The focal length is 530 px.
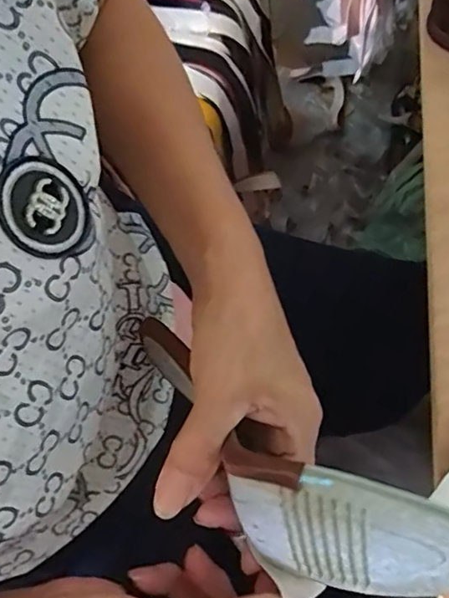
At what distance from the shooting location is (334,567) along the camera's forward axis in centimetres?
21.1

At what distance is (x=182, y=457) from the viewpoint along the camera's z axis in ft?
0.774

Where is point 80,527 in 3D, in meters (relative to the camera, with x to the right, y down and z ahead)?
(-0.092, 0.155, 0.373)

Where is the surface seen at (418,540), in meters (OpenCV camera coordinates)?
(0.069, 0.086, 0.175)

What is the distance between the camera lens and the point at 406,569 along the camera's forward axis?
188 millimetres

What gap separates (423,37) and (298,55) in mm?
754

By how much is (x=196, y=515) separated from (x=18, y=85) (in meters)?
0.206

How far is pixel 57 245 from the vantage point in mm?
218

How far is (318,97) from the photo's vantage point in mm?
1109

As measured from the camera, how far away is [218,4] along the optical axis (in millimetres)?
661

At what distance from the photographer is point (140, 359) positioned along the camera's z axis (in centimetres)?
35.2

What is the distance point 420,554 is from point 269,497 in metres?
0.059

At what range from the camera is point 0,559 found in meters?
0.326

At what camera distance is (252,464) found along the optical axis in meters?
0.196

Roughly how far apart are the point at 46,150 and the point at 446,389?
0.270 m

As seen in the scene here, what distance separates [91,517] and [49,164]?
10.16 inches

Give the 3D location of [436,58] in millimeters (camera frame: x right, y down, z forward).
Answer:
(171, -190, 398)
